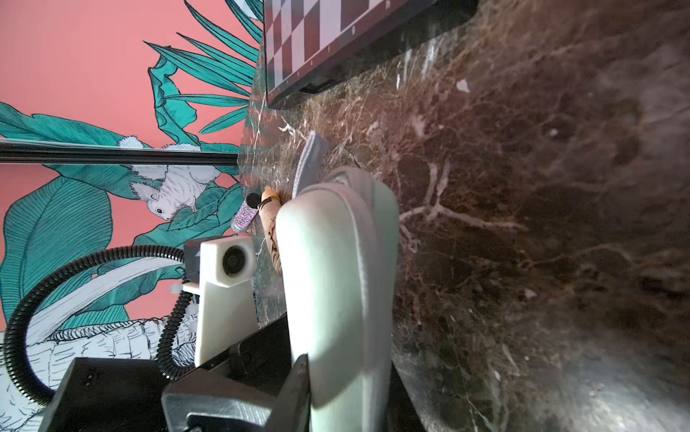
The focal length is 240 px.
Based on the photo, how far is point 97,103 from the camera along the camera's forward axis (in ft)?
1.762

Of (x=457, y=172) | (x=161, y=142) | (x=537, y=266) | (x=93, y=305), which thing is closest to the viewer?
(x=537, y=266)

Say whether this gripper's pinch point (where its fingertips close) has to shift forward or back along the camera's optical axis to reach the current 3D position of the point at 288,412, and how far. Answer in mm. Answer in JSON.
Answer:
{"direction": "back", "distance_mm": 32}

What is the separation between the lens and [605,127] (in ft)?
0.270

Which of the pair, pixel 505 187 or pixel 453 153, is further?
pixel 453 153

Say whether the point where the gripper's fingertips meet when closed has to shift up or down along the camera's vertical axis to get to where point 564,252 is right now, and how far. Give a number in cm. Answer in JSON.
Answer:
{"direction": "up", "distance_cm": 4.0}

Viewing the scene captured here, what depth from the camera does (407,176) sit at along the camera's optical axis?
16.3 cm

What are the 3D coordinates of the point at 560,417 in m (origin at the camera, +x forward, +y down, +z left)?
(0.103, 0.077, -0.093)

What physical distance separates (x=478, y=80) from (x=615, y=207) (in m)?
0.073

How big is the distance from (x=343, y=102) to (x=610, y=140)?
18.3 cm

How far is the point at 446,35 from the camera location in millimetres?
128

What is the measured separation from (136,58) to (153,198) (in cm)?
36.8

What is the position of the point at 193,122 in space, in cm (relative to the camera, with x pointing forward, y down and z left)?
(64.6, -24.7, 39.5)

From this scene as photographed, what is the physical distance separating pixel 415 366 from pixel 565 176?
145mm

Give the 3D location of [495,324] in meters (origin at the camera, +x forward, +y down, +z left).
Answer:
(0.123, 0.049, -0.078)

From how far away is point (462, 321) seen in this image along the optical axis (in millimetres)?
139

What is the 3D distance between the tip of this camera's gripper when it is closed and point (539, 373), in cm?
9.0

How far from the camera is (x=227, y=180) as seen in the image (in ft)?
2.688

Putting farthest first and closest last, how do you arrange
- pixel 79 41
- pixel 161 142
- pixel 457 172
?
pixel 161 142 → pixel 79 41 → pixel 457 172

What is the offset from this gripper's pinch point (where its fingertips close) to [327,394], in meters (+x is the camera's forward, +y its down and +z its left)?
(-0.017, 0.001, 0.005)

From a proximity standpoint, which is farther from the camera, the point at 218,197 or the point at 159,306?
the point at 218,197

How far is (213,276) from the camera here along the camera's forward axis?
0.481ft

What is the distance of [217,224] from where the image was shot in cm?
77.1

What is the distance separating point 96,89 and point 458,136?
72.6cm

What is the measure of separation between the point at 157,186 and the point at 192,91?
1.042 ft

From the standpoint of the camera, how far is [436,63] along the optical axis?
0.441 ft

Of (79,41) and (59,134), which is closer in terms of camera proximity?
(79,41)
